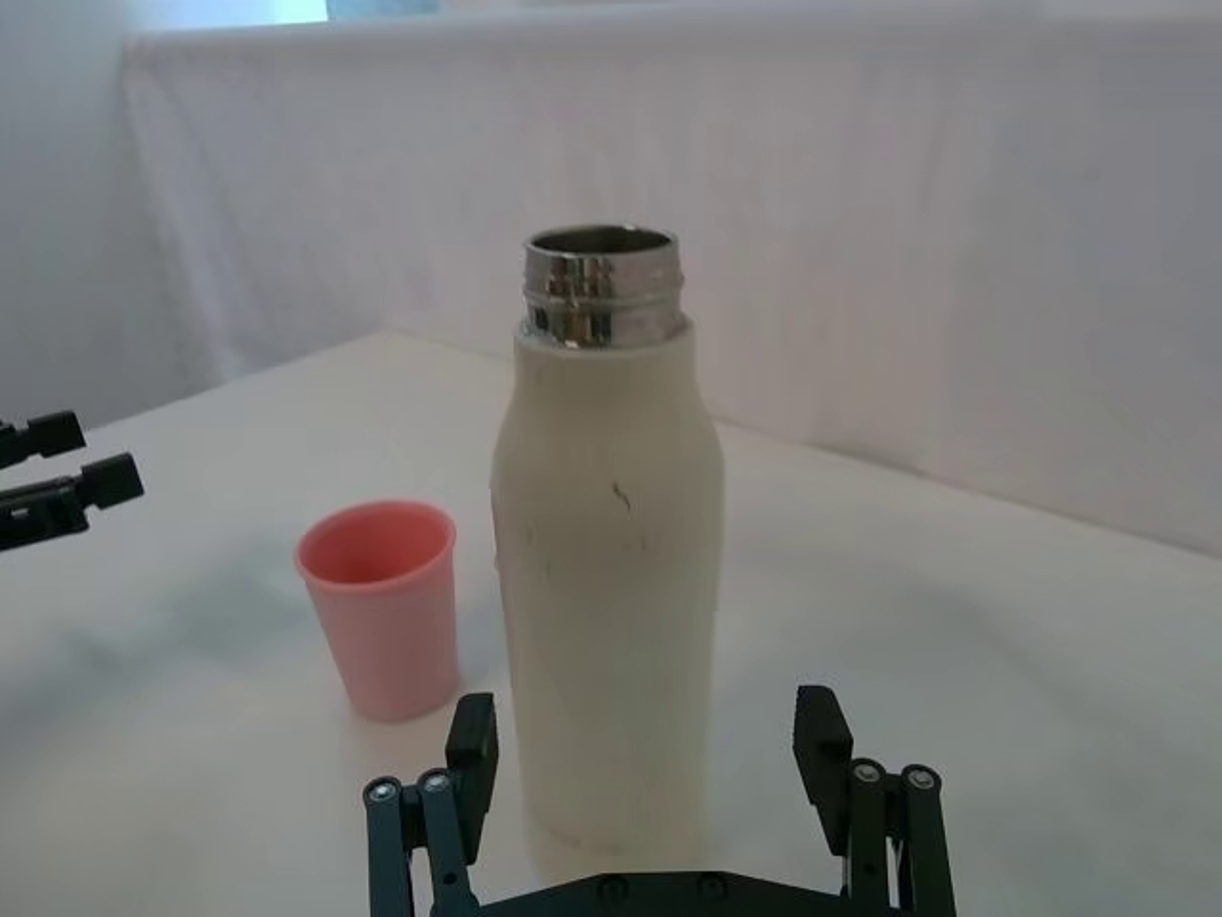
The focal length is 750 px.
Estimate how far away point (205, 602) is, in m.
0.420
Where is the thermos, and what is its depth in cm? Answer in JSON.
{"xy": [606, 575], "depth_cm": 20.0}
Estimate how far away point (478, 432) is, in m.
0.610
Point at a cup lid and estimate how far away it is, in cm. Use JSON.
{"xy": [380, 612], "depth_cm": 30.2}
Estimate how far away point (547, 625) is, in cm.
21.2
